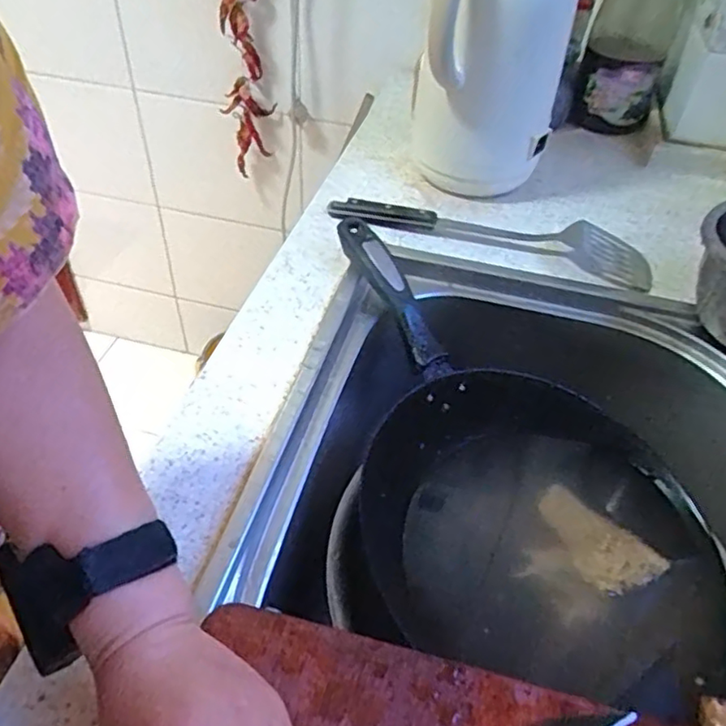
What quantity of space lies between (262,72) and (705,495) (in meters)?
0.897

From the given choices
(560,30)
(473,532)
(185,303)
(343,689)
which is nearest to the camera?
(343,689)

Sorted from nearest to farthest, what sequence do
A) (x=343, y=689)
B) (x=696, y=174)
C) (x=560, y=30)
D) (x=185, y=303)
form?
(x=343, y=689) → (x=560, y=30) → (x=696, y=174) → (x=185, y=303)

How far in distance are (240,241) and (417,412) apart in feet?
2.823

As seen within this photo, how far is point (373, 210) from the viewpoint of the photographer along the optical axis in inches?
26.92

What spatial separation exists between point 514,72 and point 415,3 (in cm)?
29.6

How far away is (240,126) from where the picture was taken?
109.1cm

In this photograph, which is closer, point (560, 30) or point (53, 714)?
point (53, 714)

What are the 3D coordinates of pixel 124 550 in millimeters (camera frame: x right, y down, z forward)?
(-114, 90, 298)

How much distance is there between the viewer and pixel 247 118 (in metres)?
1.087

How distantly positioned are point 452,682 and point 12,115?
12.97 inches

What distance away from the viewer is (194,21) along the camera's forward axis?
0.987m

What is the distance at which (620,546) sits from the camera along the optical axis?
535 millimetres

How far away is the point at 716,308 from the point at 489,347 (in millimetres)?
212

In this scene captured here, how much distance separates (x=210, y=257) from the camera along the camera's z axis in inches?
54.34

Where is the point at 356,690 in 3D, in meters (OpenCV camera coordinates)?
(-0.003, 0.173, 0.329)

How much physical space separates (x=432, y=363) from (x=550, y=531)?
18.4cm

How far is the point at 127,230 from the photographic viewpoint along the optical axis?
1394 mm

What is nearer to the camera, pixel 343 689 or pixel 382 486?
pixel 343 689

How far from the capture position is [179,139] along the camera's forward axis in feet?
3.875

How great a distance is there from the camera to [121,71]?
1.121 metres

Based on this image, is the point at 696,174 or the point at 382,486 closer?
the point at 382,486

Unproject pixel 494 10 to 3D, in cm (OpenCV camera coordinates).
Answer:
(12.6, -34.0, 60.2)
